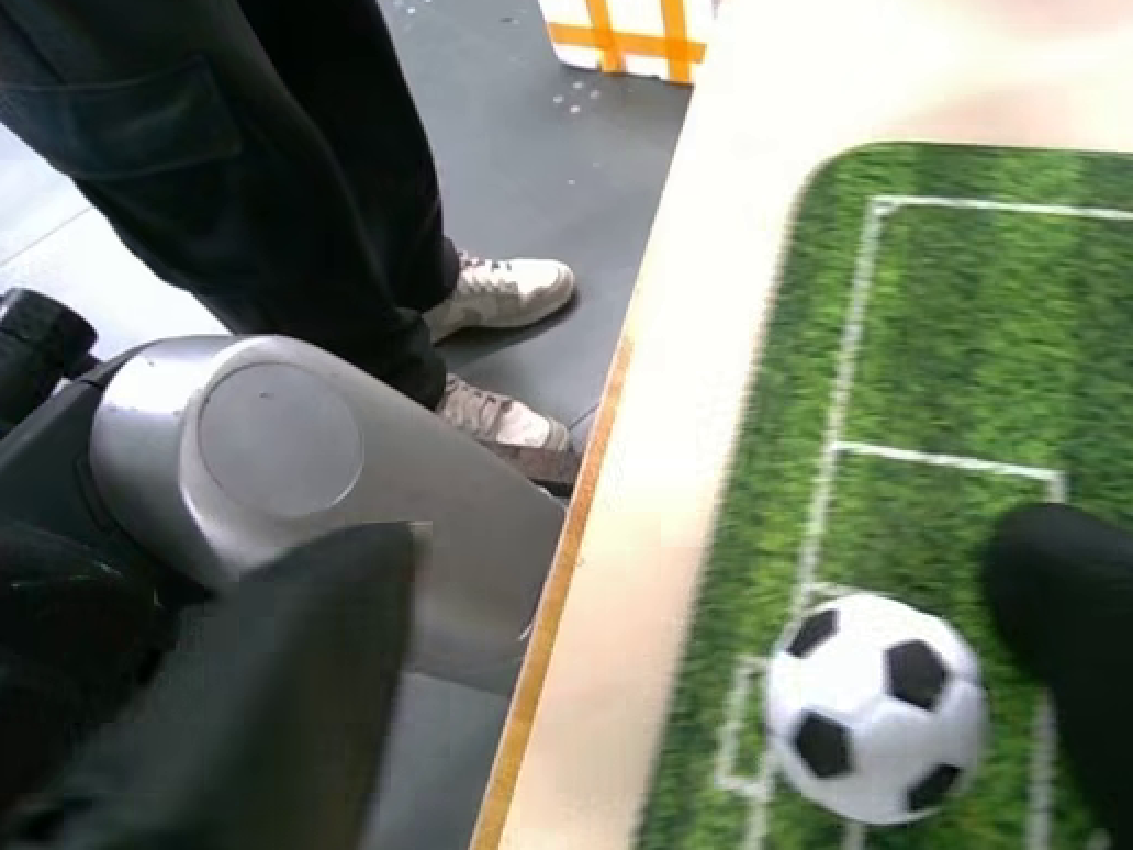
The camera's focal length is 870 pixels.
**Question:** Can the hand, opened 10 mm, get around the round ball?
A) No B) Yes
**Answer:** A)

**Question:** I'd like the distance from the camera to the round ball.
A) 57 mm B) 87 mm
**Answer:** B)

